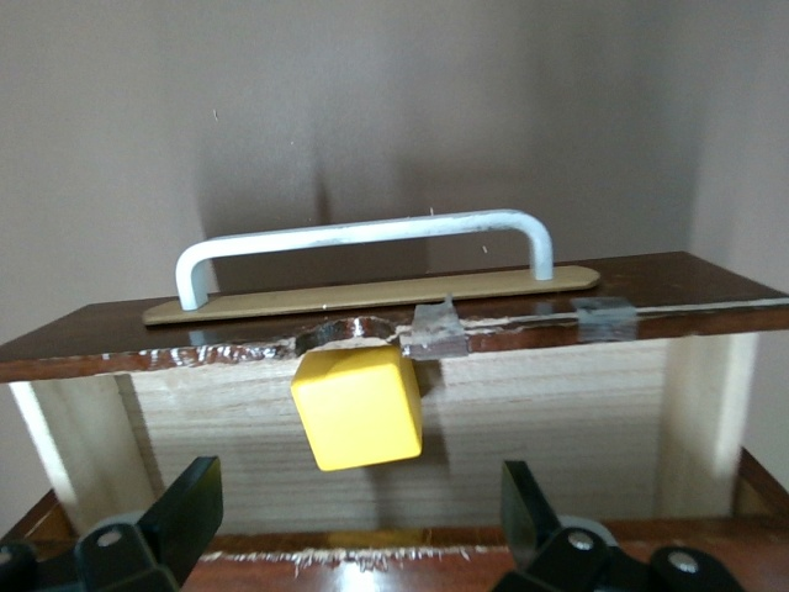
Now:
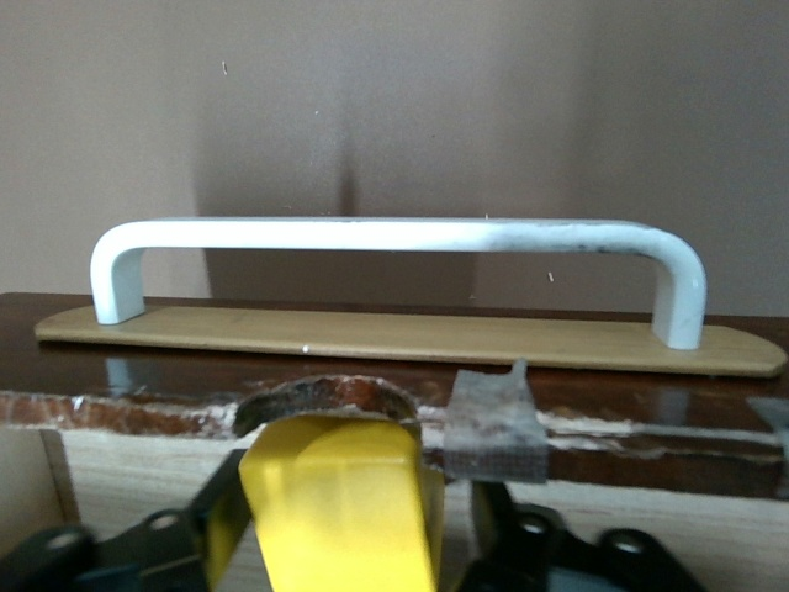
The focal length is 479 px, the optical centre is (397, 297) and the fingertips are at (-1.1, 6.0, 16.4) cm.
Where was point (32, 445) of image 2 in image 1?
[120, 413]
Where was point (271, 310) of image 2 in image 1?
[292, 290]
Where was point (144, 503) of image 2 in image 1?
[206, 447]
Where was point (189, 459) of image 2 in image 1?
[238, 407]
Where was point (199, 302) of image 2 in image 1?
[241, 292]
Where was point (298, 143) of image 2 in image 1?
[280, 168]
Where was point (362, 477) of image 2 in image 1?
[367, 376]
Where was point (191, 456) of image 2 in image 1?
[240, 405]
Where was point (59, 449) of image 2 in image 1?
[139, 415]
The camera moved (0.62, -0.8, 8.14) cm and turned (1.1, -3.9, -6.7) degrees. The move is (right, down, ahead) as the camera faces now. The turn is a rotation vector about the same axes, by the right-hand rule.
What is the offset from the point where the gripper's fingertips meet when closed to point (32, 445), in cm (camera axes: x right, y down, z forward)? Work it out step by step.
In image 1: (120, 413)
Lens distortion: small
With the camera's turn undone = (120, 413) rotated by (-1.1, 3.9, 6.7) degrees = (149, 388)
Disparity in x = 149 - 32 = 117 px
Pixels from centre = 149 - 397 = -248 px
Depth = (focal length * move right - pixels from centre * move ahead) / disparity = (479 * 0.62 - (-248) * 8.14) / 117 = (296.98 - (-2018.72)) / 117 = 2315.7 / 117 = 19.8 cm
Right of the camera ≈ -15.3 cm
Down from the camera ≈ 6.2 cm
From the fingertips = (right, down, depth) - fingertips = (-15.3, 6.2, 19.8) - (-1.1, 6.0, 16.4) = (-14.2, 0.2, 3.4) cm
Would the fingertips close on that exact spot? no
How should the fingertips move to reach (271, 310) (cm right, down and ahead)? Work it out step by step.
In image 1: (292, 290)
Lens distortion: small
With the camera's turn undone = (292, 290) rotated by (-1.1, 3.9, 6.7) degrees = (327, 289)
Disparity in x = 327 - 271 = 56 px
Pixels from centre = 327 - 397 = -70 px
Depth = (focal length * move right - pixels from centre * move ahead) / disparity = (479 * 0.62 - (-70) * 8.14) / 56 = (296.98 - (-569.8)) / 56 = 866.78 / 56 = 15.5 cm
Right of the camera = (x - centre x) * depth / focal length = (271 - 397) * 15.5 / 479 = -4.1 cm
Down from the camera = (y - centre y) * depth / focal length = (310 - 297) * 15.5 / 479 = 0.4 cm
From the fingertips = (right, down, depth) - fingertips = (-4.1, 0.4, 15.5) - (-1.1, 6.0, 16.4) = (-3.0, -5.6, -0.9) cm
Would the fingertips close on that exact spot? no
